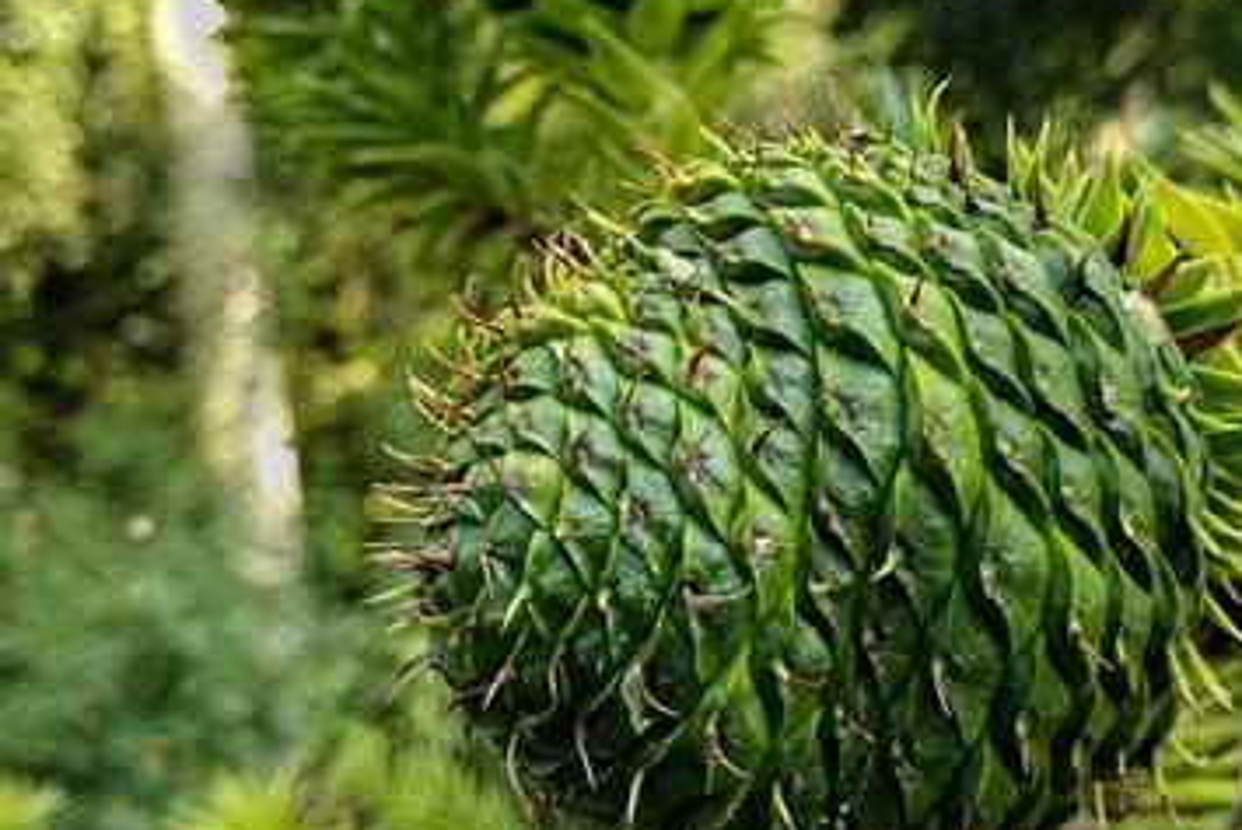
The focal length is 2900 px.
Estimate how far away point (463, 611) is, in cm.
54.0
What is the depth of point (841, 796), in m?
0.55
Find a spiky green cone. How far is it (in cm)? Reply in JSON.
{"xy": [816, 527], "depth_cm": 54.1}
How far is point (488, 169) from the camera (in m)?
0.76
